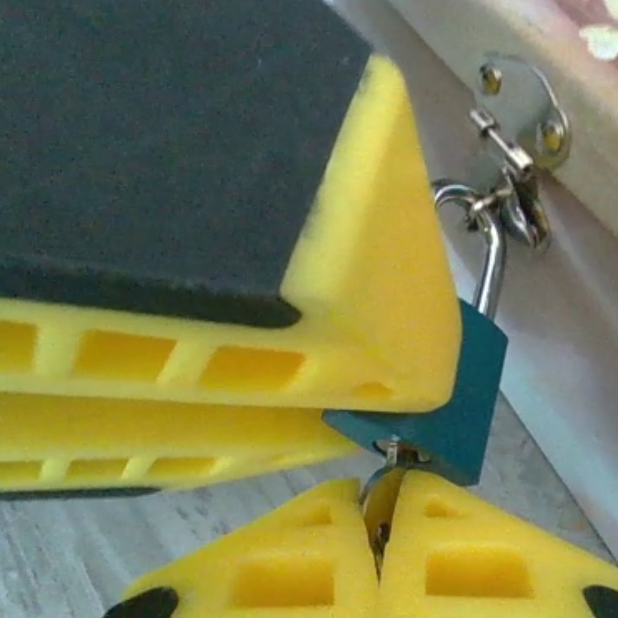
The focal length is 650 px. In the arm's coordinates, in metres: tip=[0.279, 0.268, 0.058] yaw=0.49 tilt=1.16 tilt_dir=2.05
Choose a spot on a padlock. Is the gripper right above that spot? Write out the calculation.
Padlock: at (463, 383)
Spot straight below the gripper: (379, 516)
Offset right in the image ≈ 0.011 m
Offset up in the image ≈ 0.012 m
Image right, in the arm's axes = (cos(yaw), sin(yaw)) = (cos(0.49), sin(0.49)) = (0.882, 0.471)
Image up, in the arm's axes = (-sin(yaw), cos(yaw)) = (-0.471, 0.882)
Move = offset right · image right + offset up · image up = 0.011 · (0.882, 0.471) + 0.012 · (-0.471, 0.882) = (0.004, 0.016) m
Goal = tip + move = (0.279, 0.268) + (0.004, 0.016) = (0.283, 0.284) m
Length of the move = √(0.004² + 0.016²) = 0.016 m
Lined up (within 0.02 m)? 0.016 < 0.02, so yes
